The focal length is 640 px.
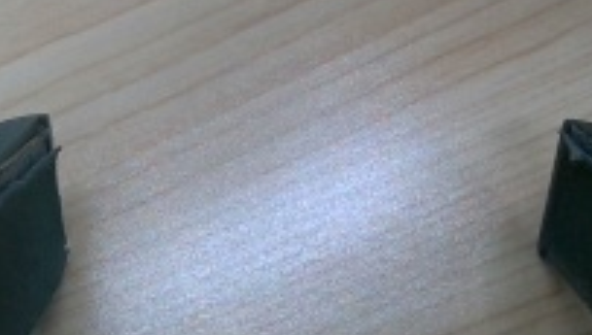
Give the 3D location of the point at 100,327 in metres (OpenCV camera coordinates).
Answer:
(-0.035, 0.029, 0.111)

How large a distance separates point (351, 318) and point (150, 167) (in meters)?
0.049

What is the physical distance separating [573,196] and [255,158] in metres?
0.059

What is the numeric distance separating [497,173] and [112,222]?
0.077m

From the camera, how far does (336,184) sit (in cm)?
12.6

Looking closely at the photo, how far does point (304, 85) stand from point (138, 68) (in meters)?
0.036

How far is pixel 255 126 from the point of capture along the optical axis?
0.130 metres

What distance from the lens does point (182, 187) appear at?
123 millimetres

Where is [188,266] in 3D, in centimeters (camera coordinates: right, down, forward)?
(-2.0, 1.8, 11.7)

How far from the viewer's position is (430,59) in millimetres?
140

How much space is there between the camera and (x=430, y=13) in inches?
5.71

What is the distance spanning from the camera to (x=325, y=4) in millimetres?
144

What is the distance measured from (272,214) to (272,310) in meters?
0.019

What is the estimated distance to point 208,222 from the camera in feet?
0.396

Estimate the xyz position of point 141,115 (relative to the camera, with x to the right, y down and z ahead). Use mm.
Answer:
(-32, -11, 129)

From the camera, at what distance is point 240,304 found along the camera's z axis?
0.115 meters

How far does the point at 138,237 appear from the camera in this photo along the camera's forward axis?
0.389 ft

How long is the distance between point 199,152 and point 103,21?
39 millimetres
